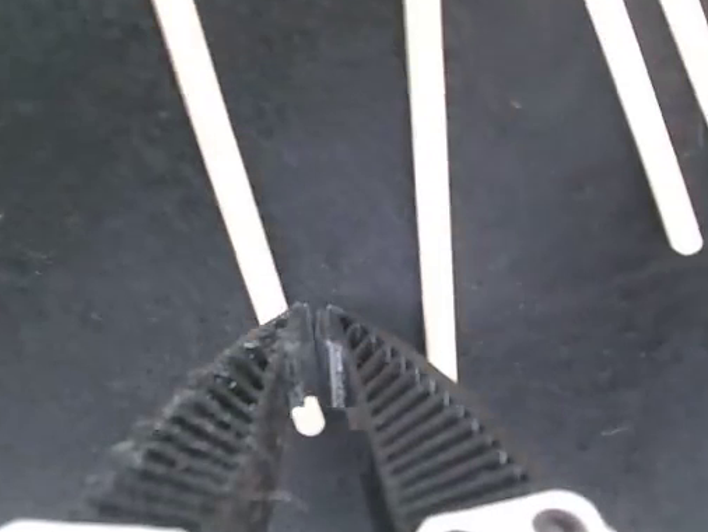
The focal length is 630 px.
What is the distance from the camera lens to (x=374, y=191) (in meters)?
0.125

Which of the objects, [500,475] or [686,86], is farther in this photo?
[686,86]

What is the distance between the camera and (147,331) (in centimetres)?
13.0

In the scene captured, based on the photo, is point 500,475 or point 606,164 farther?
point 606,164

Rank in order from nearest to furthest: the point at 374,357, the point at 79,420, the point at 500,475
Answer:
the point at 500,475, the point at 374,357, the point at 79,420

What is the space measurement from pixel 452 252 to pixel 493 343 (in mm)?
24

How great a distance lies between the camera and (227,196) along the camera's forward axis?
0.401ft

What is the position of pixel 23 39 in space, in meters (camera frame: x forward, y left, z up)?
(0.110, 0.058, 0.039)

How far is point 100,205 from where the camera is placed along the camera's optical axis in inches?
4.76

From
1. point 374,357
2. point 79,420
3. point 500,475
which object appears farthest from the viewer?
point 79,420

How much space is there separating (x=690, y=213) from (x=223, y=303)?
0.099 meters

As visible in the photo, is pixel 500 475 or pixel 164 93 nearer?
pixel 500 475

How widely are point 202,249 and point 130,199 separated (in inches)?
0.64

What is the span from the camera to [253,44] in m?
0.114

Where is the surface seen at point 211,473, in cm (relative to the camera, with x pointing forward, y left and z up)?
(8.9, 2.0, -2.9)

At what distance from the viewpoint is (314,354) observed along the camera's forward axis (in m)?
0.128

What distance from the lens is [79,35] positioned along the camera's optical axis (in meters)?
0.111

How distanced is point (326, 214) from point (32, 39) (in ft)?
0.198

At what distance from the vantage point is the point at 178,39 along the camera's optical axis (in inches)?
4.43

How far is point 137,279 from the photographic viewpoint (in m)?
0.126

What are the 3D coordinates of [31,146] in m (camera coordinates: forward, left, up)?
(0.116, 0.059, 0.022)

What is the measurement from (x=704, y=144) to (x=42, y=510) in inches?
6.26
